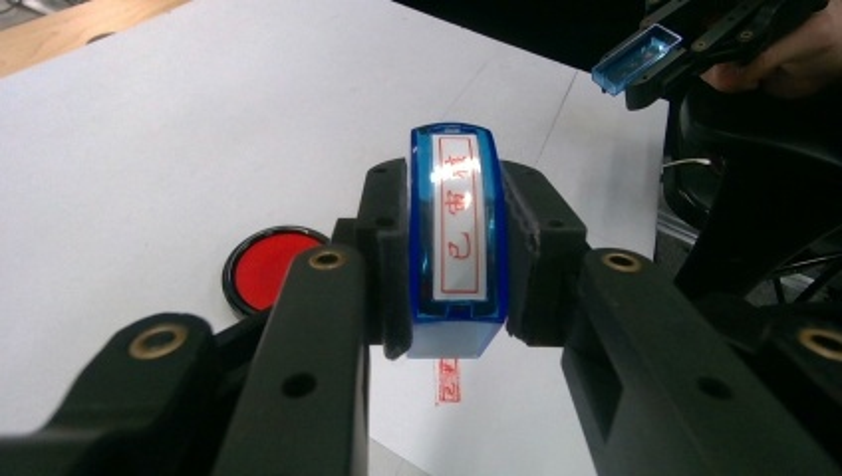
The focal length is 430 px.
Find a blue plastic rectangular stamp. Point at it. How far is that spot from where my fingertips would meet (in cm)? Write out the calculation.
Where the fingertips would meet: at (439, 219), depth ≈ 10.8 cm
Blue plastic rectangular stamp: at (457, 203), depth ≈ 8.3 cm
Ahead = object depth − fingertip depth = 8.3 − 10.8 = -2.5 cm
Right of the fingertips ≈ 0.2 cm
Down from the fingertips ≈ -0.2 cm
Straight-line distance = √(ahead² + right² + down²) = √((-2.5)² + 0.2² + (-0.2)²) = 2.5 cm
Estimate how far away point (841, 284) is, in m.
0.729
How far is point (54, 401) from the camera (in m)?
0.196
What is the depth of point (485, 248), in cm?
8.3
